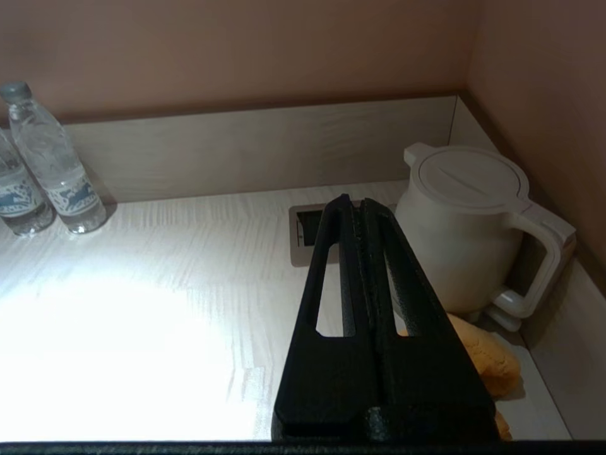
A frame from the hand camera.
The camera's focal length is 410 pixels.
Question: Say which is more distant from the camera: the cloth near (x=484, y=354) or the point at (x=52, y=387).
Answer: point at (x=52, y=387)

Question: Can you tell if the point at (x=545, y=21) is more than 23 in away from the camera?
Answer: No

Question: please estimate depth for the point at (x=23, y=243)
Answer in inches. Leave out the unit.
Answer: 26.0

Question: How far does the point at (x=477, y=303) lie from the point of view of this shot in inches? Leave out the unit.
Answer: 17.3

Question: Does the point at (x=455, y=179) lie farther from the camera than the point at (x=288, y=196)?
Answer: No

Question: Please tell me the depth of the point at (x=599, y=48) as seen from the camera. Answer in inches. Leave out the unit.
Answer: 13.0

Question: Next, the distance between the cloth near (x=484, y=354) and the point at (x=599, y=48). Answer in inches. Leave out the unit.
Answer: 11.3

